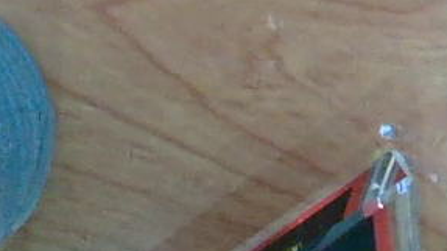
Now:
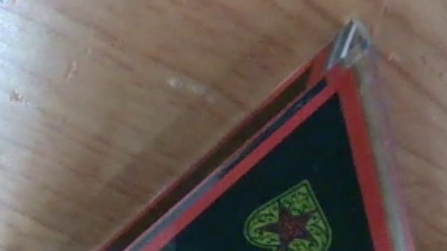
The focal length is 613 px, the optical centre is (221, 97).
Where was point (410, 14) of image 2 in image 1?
[431, 217]
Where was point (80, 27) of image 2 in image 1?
out of view
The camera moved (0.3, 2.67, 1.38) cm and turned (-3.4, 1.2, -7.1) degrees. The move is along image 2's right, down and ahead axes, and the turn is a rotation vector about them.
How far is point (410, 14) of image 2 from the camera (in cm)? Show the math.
In image 1: (431, 217)
Lens distortion: small
Without the rotation = (431, 217) rotated by (3.4, -1.2, 7.1) degrees = (401, 203)
Shift in y = 203 - 14 = 189 px
Pixels from centre = 203 - 97 = 106 px
Depth = (focal length * move down - pixels from centre * move ahead) / shift = (613 * 2.67 - 106 * 1.38) / 189 = (1636.71 - 146.28) / 189 = 1490.43 / 189 = 7.9 cm
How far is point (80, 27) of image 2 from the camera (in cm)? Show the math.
In image 1: out of view, so can't triangulate
Estimated depth: about 8.1 cm
